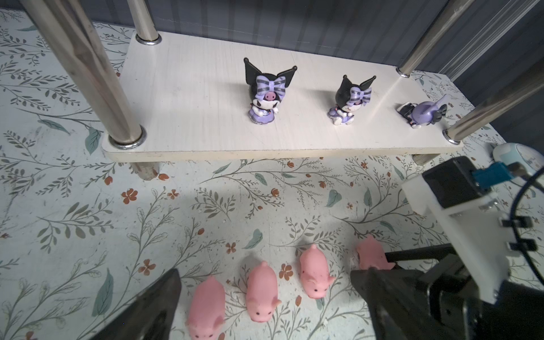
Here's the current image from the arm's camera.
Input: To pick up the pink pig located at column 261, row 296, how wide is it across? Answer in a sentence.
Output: The real width of the pink pig located at column 261, row 296 is roughly 3.1 cm.
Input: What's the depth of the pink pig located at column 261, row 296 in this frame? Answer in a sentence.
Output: The camera sees the pink pig located at column 261, row 296 at a depth of 18.1 cm.
